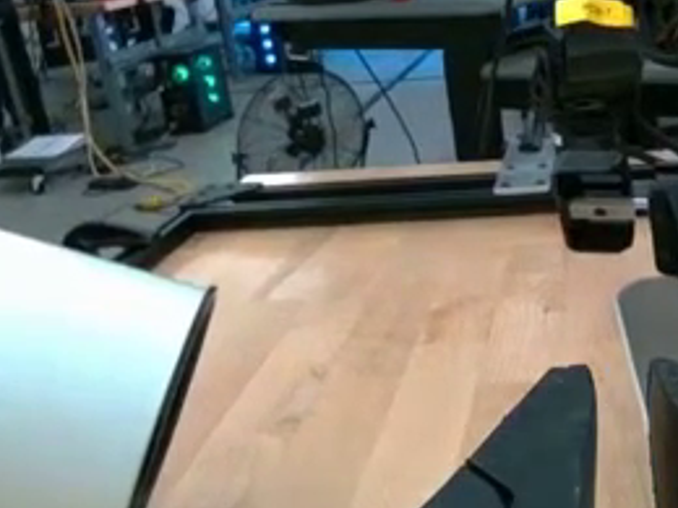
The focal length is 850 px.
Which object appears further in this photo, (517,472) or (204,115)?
(204,115)

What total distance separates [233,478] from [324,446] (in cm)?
4.7

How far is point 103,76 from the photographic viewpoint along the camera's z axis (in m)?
4.248

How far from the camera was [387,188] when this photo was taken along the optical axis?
810mm

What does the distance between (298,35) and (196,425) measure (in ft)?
2.917

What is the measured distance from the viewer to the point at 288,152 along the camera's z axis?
3405 mm

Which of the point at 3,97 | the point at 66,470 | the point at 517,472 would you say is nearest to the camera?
the point at 517,472

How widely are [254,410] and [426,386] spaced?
9.8 centimetres

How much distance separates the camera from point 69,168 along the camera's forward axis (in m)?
4.259

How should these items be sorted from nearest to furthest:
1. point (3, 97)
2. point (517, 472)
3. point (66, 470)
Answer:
point (517, 472) → point (66, 470) → point (3, 97)

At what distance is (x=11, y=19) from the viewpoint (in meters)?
4.110

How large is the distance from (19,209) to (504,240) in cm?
353.8

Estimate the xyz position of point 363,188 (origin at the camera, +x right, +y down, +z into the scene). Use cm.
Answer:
(2.7, -6.2, 81.6)

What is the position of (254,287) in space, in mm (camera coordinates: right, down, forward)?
(-60, 25, 672)

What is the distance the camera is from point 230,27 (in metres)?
4.776

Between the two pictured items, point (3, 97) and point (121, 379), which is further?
point (3, 97)

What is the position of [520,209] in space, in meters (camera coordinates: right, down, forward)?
(0.159, -0.039, 0.727)

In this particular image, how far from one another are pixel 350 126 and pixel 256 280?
2806 millimetres

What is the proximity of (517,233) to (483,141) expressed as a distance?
0.453 m

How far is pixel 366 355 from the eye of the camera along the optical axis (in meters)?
0.539

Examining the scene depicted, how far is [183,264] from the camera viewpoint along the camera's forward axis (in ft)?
2.448

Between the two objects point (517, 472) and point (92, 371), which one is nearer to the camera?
point (517, 472)

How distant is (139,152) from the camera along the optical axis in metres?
4.363
